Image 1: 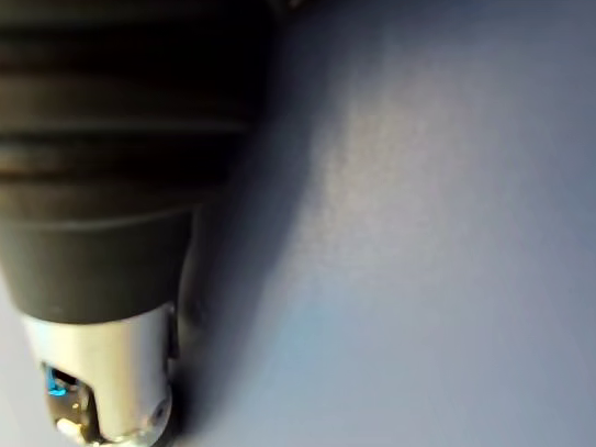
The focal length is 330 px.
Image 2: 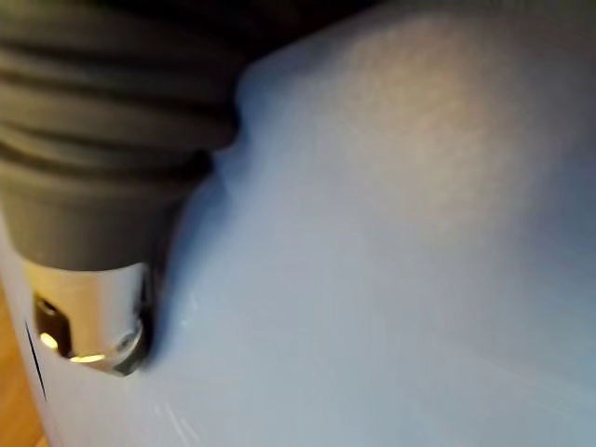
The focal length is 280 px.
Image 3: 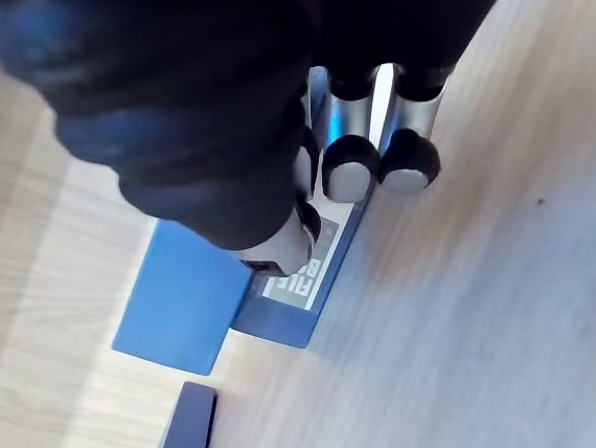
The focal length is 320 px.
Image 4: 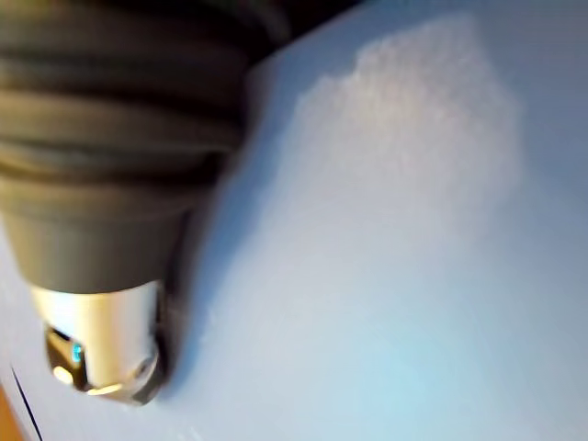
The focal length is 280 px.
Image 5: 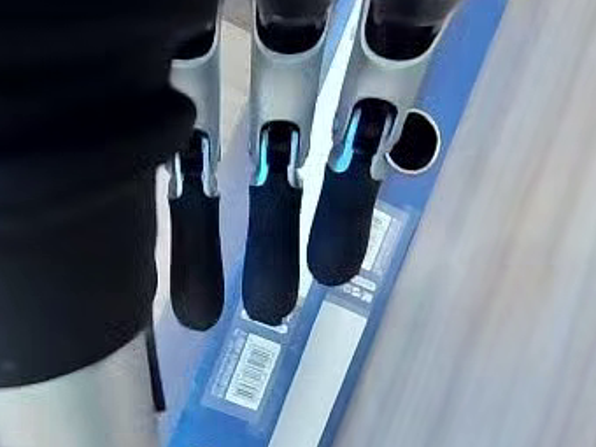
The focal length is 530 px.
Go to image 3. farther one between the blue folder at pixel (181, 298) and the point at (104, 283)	the point at (104, 283)
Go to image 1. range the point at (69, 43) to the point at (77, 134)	2.4 centimeters
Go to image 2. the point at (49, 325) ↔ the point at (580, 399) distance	24.5 centimeters
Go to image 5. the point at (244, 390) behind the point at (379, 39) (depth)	9.7 centimeters
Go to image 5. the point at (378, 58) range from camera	12.1 centimeters
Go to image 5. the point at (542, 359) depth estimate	16.2 centimeters
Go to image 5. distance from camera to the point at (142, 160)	5.9 centimeters
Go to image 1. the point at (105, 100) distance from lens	9.7 centimeters
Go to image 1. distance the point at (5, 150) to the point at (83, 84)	3.6 centimeters
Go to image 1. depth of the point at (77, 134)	9.9 centimeters
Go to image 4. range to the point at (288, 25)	6.9 centimeters
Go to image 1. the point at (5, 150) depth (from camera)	10.2 centimeters
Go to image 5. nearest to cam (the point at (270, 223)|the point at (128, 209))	the point at (128, 209)
